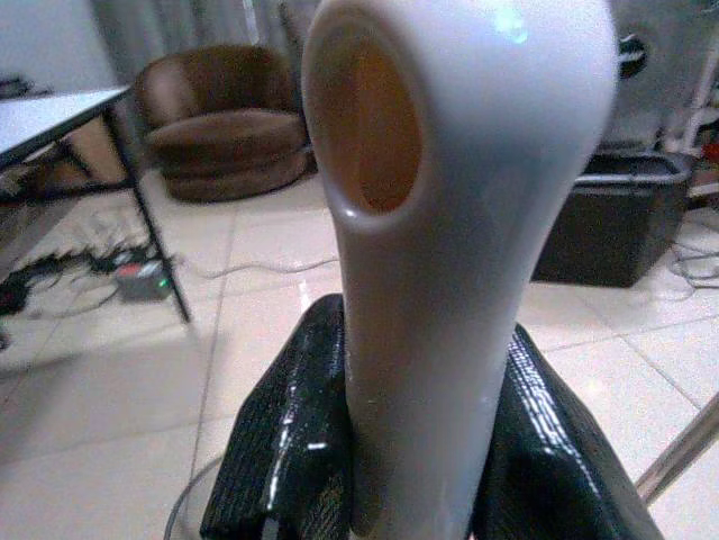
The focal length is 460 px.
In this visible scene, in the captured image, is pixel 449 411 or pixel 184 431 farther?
pixel 184 431

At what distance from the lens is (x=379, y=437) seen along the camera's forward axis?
6.0cm

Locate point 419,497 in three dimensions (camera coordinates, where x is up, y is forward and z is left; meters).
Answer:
(-0.031, 0.062, -0.008)

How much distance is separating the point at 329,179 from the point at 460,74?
0.85 inches

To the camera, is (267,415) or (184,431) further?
(184,431)

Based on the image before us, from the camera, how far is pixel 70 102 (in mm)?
903

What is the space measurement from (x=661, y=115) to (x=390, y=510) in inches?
48.68

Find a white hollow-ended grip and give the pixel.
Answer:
(451,226)

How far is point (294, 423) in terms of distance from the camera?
56mm

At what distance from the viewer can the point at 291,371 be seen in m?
0.063

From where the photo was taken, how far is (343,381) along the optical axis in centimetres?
6.3

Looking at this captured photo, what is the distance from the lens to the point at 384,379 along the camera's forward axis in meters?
0.056

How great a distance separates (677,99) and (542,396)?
4.060 feet

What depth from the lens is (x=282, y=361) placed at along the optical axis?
0.066 m

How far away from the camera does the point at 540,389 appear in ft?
0.201

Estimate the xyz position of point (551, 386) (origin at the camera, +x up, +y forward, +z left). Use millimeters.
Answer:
(-16, 63, -26)
